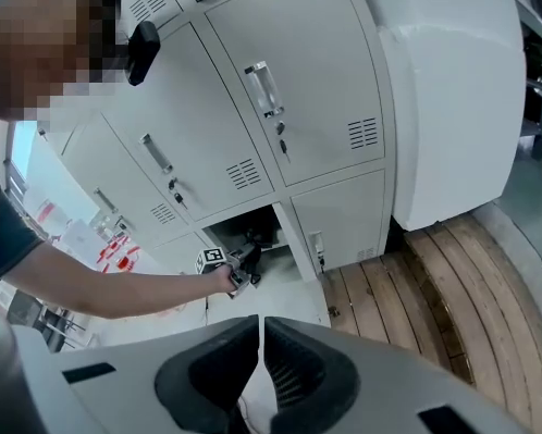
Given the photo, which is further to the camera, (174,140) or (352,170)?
(352,170)

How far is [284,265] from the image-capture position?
32.20 inches

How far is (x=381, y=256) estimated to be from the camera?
64.1 centimetres

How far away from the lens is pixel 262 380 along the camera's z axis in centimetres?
44.1

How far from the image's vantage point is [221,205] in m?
0.469

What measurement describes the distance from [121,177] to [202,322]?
71.3 centimetres

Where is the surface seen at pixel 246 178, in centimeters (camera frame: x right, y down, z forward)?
(-6.3, -10.0, 42.4)

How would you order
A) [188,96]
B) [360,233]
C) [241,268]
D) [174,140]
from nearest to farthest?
1. [188,96]
2. [174,140]
3. [241,268]
4. [360,233]

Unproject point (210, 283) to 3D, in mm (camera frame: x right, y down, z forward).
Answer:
(-161, 176, 397)

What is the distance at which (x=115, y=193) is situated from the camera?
0.414 meters

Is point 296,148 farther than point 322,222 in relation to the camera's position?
No

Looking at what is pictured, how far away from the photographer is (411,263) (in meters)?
0.523

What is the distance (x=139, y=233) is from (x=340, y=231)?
2.431 feet

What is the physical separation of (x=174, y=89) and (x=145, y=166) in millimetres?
220

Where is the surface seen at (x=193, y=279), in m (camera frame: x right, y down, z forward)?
(-0.200, 0.158, 0.375)

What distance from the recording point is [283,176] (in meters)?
0.424

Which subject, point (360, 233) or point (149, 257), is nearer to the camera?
point (360, 233)

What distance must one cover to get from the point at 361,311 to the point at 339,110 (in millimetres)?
631

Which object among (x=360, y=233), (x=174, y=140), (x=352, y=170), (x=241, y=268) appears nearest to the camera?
(x=174, y=140)

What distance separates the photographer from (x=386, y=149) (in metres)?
0.375

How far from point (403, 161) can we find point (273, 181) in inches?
13.95

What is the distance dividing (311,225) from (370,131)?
0.314m

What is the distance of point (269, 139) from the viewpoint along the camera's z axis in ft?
1.202
